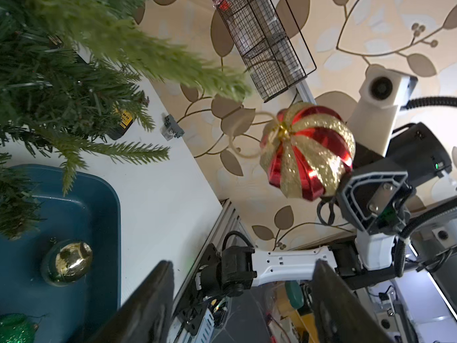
**Question:** How far apart are the fingertips and the cap at pixel (282, 130)? A rough figure will do.
**Answer:** 10 cm

